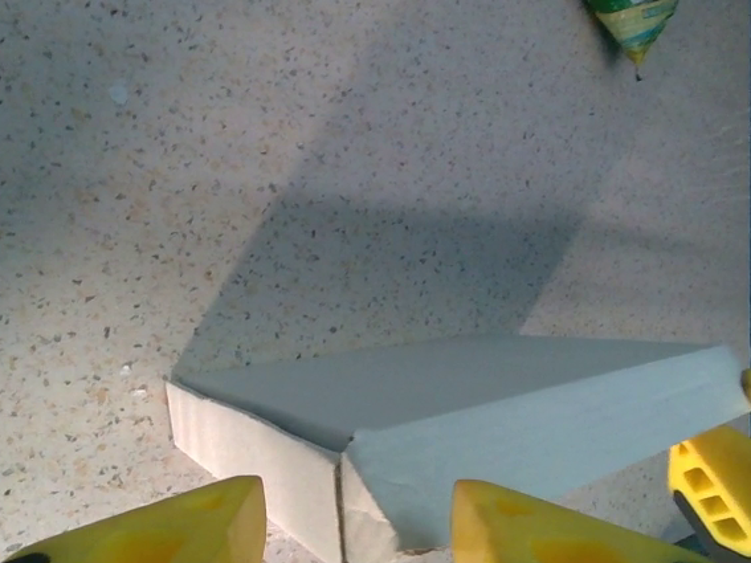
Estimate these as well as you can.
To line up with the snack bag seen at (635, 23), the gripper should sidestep right.
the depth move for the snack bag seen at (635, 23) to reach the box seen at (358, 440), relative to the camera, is closer
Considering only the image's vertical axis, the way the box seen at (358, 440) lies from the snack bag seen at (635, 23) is down.
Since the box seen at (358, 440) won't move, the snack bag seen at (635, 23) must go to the left in the image to meet it.
